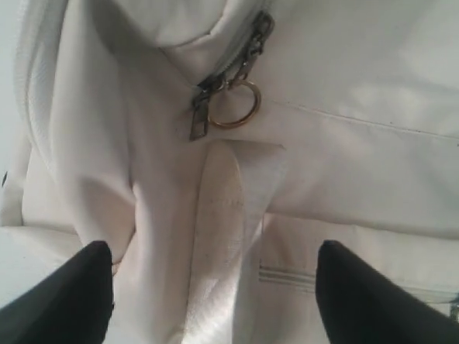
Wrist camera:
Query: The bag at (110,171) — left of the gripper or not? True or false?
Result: true
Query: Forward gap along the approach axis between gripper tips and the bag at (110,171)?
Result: ~1.5 inches
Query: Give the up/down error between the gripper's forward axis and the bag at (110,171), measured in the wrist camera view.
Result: up: 0.7 inches
